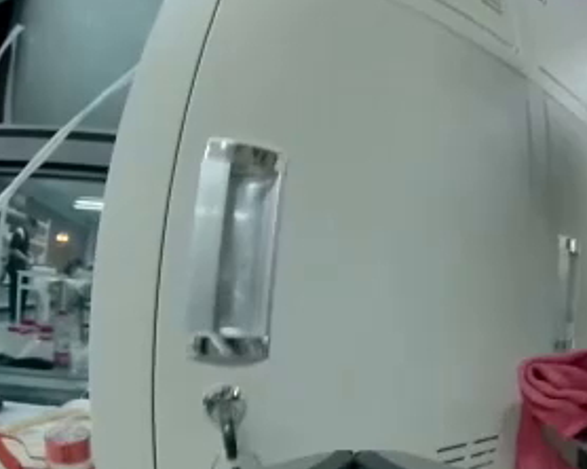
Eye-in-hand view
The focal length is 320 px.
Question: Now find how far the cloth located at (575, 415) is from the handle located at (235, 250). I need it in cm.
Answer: about 21.4 centimeters

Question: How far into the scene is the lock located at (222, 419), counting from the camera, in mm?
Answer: about 141 millimeters

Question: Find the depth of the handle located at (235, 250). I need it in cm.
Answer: about 15.9 centimeters

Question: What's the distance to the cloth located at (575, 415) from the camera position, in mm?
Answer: about 121 millimeters

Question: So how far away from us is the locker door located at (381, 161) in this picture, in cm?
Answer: about 18.8 centimeters

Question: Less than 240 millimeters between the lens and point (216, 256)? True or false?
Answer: true

